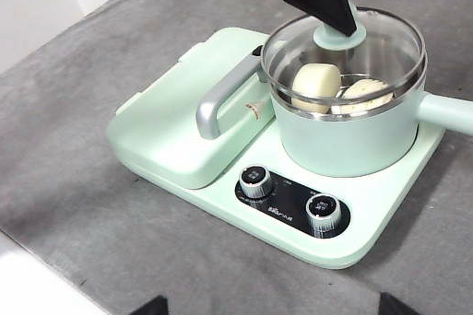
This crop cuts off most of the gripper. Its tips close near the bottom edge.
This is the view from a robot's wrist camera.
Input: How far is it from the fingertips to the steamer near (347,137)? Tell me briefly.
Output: About 29.9 cm straight-line.
